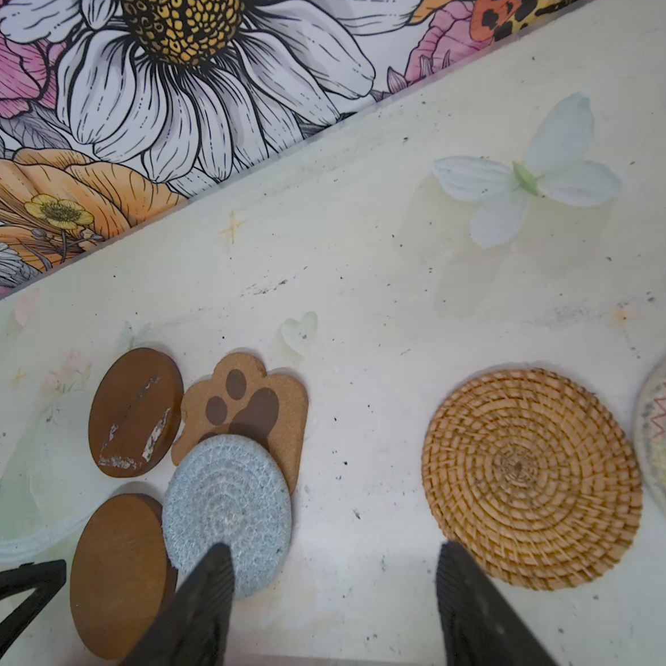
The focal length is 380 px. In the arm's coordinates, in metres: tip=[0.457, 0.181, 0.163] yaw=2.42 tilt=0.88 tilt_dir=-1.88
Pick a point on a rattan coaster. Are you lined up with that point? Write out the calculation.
Rattan coaster: pixel (529, 463)
Going straight down, the gripper lands at: (442, 515)
Gap right in the image ~ 0.048 m
Gap up in the image ~ 0.027 m
Image right, in the arm's axes = (cos(yaw), sin(yaw)) = (cos(2.42), sin(2.42)) = (-0.751, 0.661)
Image up, in the arm's axes = (-sin(yaw), cos(yaw)) = (-0.661, -0.751)
Move = gap right * image right + gap up * image up = 0.048 * (-0.751, 0.661) + 0.027 * (-0.661, -0.751) = (-0.054, 0.011) m
Goal = tip + move = (0.457, 0.181) + (-0.054, 0.011) = (0.403, 0.192) m
Length of the move = sqrt((-0.054)**2 + 0.011**2) = 0.055 m
Lined up (within 0.02 m)? 0.055 >= 0.02, so no
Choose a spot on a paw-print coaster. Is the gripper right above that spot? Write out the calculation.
Paw-print coaster: pixel (251, 403)
Going straight down, the gripper lands at: (442, 515)
Gap right in the image ~ -0.138 m
Gap up in the image ~ 0.072 m
Image right, in the arm's axes = (cos(yaw), sin(yaw)) = (cos(2.42), sin(2.42)) = (-0.751, 0.661)
Image up, in the arm's axes = (-sin(yaw), cos(yaw)) = (-0.661, -0.751)
Move = gap right * image right + gap up * image up = -0.138 * (-0.751, 0.661) + 0.072 * (-0.661, -0.751) = (0.056, -0.145) m
Goal = tip + move = (0.457, 0.181) + (0.056, -0.145) = (0.513, 0.036) m
Length of the move = sqrt(0.056**2 + (-0.145)**2) = 0.155 m
Lined up (within 0.02 m)? 0.155 >= 0.02, so no
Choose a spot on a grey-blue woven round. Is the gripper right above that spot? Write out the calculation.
Grey-blue woven round: pixel (225, 503)
Going straight down, the gripper lands at: (442, 515)
Gap right in the image ~ -0.151 m
Gap up in the image ~ 0.005 m
Image right, in the arm's axes = (cos(yaw), sin(yaw)) = (cos(2.42), sin(2.42)) = (-0.751, 0.661)
Image up, in the arm's axes = (-sin(yaw), cos(yaw)) = (-0.661, -0.751)
Move = gap right * image right + gap up * image up = -0.151 * (-0.751, 0.661) + 0.005 * (-0.661, -0.751) = (0.110, -0.104) m
Goal = tip + move = (0.457, 0.181) + (0.110, -0.104) = (0.567, 0.077) m
Length of the move = sqrt(0.110**2 + (-0.104)**2) = 0.151 m
Lined up (within 0.02 m)? 0.151 >= 0.02, so no
